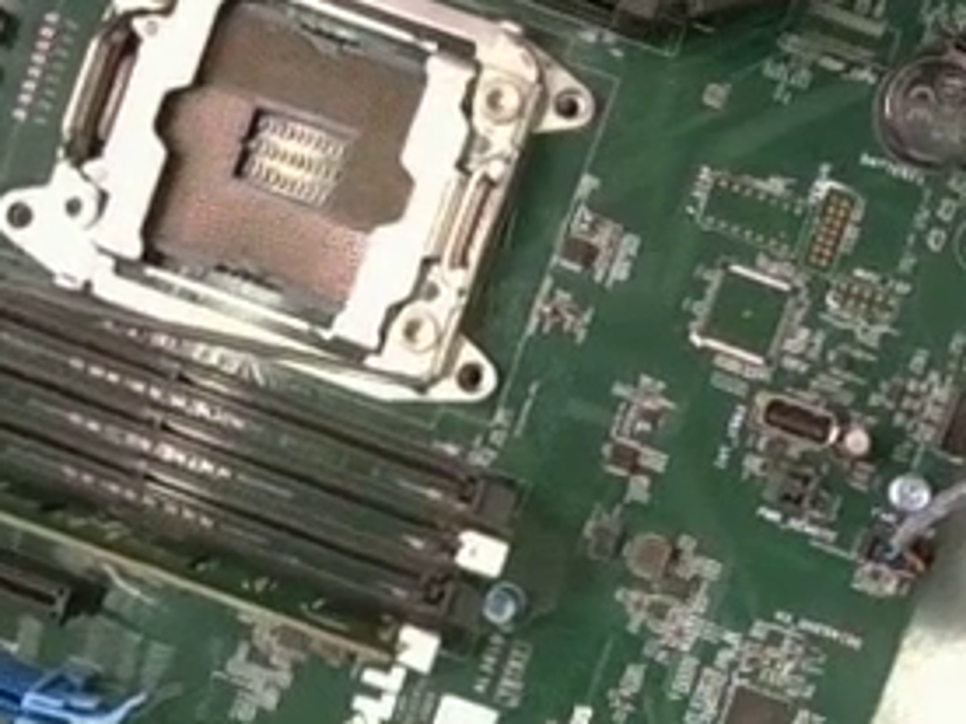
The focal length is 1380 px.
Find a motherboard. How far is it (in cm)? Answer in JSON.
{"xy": [229, 400], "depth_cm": 26.8}
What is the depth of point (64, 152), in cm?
26.3
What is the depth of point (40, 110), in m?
0.269
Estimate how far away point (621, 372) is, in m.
0.270
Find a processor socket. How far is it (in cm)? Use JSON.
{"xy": [299, 131], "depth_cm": 26.7}
